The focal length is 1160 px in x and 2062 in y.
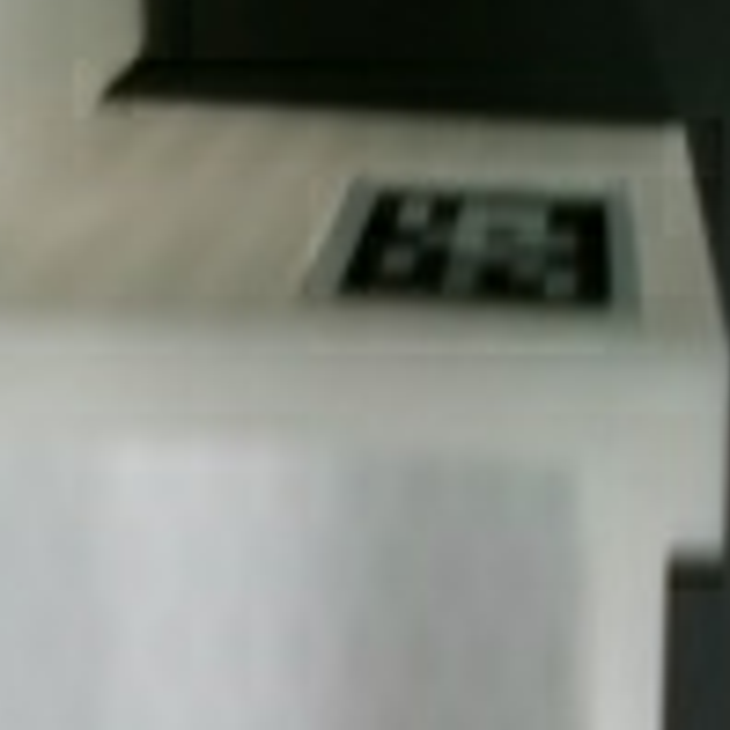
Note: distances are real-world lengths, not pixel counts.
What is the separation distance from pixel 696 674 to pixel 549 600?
0.02 meters

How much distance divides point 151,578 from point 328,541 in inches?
0.83

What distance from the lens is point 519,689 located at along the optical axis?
13.5cm

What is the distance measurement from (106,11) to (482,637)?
5.5cm

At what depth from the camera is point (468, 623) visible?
0.13m

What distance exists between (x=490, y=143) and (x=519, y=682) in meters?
0.04

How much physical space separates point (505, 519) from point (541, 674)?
12mm

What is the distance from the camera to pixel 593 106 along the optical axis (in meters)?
0.12

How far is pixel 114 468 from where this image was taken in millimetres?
139

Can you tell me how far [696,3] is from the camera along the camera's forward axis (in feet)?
0.39

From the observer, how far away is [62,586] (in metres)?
0.14

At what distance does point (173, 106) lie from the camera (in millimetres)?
132

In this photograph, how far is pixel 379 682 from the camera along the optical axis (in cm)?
13.8

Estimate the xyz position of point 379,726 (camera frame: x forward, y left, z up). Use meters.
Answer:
(0.139, -0.002, -0.024)

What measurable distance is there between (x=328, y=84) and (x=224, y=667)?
0.04 meters

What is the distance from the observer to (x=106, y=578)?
5.58 inches

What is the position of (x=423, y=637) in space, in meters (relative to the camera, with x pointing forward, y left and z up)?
(0.136, -0.007, -0.018)

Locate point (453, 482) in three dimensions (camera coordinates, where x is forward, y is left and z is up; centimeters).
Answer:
(13.0, -1.0, -0.7)
